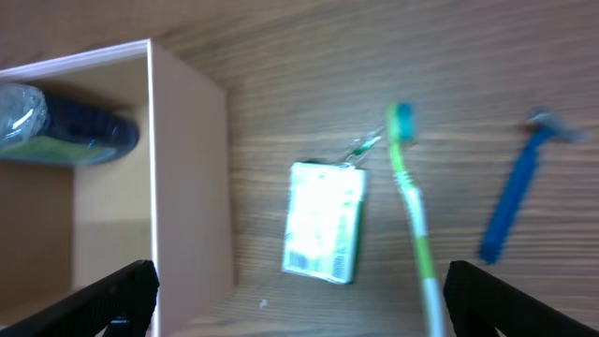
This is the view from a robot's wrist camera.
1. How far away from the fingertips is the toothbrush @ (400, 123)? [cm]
About 18.0 cm from the toothbrush @ (400, 123).
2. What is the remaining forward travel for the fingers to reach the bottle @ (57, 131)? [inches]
Roughly 5.9 in ahead of the tips.
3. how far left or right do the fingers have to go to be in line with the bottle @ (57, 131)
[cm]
I'd say 18.6 cm to the left.
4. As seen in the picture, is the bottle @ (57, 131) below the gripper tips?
No.
